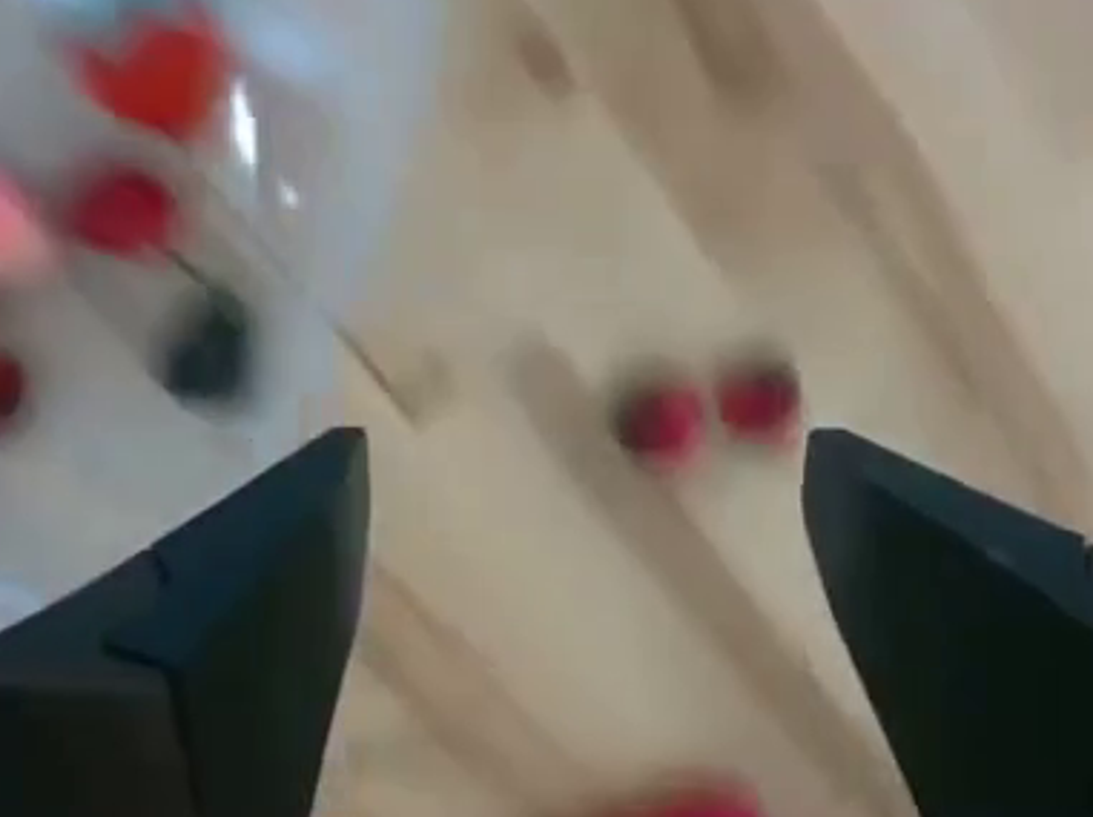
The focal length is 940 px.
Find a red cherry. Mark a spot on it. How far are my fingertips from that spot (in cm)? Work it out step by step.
Where the fingertips would meet: pixel (617, 473), depth: about 10.9 cm
Red cherry: pixel (121, 210), depth: about 22.6 cm
Forward = object depth - fingertip depth = 22.6 - 10.9 = 11.7 cm
Right of the fingertips: about -10.9 cm
Down from the fingertips: about -4.4 cm
Straight-line distance = sqrt(forward^2 + right^2 + down^2) = sqrt(11.7^2 + (-10.9)^2 + (-4.4)^2) = 16.6 cm
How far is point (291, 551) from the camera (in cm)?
7.5
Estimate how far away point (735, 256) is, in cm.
25.2
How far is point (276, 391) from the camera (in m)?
0.25
